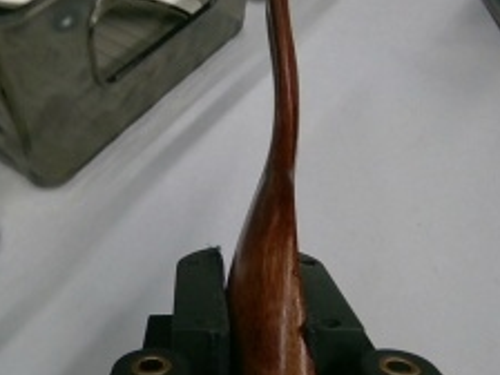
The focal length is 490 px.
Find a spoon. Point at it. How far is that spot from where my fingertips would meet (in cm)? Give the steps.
Where the fingertips would meet: pixel (244, 291), depth ≈ 11.4 cm
Spoon: pixel (282, 148), depth ≈ 9.1 cm
Ahead = object depth - fingertip depth = 9.1 - 11.4 = -2.3 cm
Right of the fingertips ≈ 0.5 cm
Down from the fingertips ≈ -2.8 cm
Total distance = √(ahead² + right² + down²) = √((-2.3)² + 0.5² + (-2.8)²) = 3.7 cm
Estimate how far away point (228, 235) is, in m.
0.194
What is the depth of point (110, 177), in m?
0.206
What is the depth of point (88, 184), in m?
0.204
